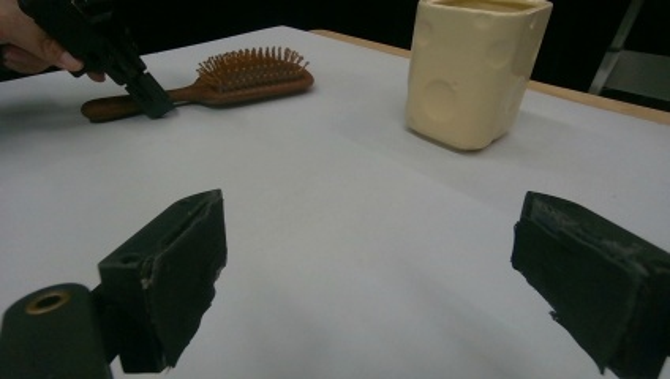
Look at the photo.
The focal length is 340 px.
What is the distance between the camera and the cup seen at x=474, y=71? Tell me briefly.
The distance between the lens and the cup seen at x=474, y=71 is 247 millimeters.
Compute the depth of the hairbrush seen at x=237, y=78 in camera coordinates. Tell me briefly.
The estimated depth of the hairbrush seen at x=237, y=78 from the camera is 365 millimeters.
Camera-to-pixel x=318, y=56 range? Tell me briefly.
From where the picture was taken, pixel x=318, y=56 is about 514 millimeters away.
